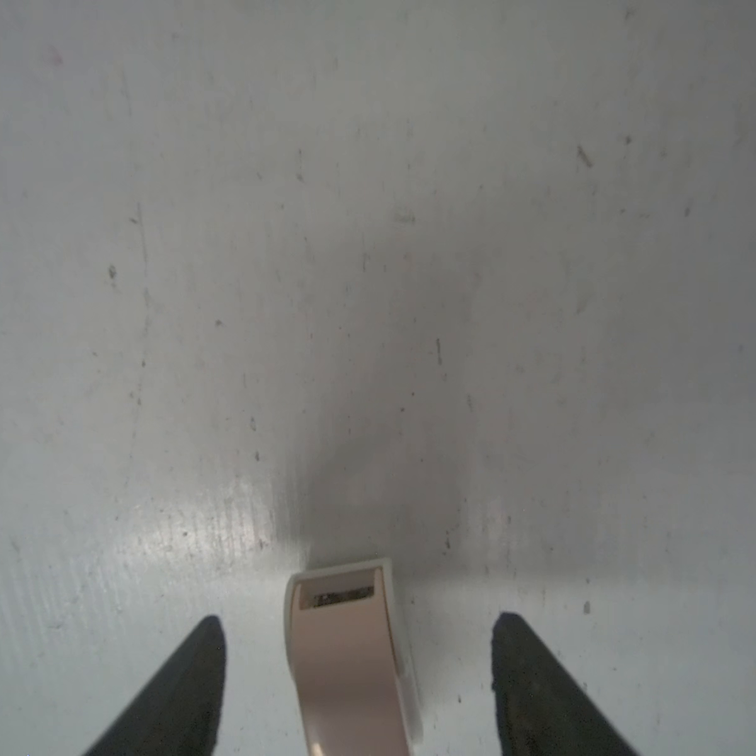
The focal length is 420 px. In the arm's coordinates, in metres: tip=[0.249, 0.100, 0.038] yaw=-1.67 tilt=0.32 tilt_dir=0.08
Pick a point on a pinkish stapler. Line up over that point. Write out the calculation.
Pinkish stapler: pixel (344, 655)
Going straight down, the gripper lands at: (355, 626)
Error right in the image ≈ -0.002 m
Error up in the image ≈ -0.005 m
Image right, in the arm's axes = (cos(yaw), sin(yaw)) = (cos(-1.67), sin(-1.67)) = (-0.099, -0.995)
Image up, in the arm's axes = (-sin(yaw), cos(yaw)) = (0.995, -0.099)
Move = error right * image right + error up * image up = -0.002 * (-0.099, -0.995) + (-0.005) * (0.995, -0.099) = (-0.005, 0.002) m
Target = tip + move = (0.249, 0.100) + (-0.005, 0.002) = (0.244, 0.102) m
Length of the move = sqrt((-0.005)^2 + 0.002^2) = 0.005 m
Lined up before the move (within 0.02 m)? 0.005 < 0.02, so yes
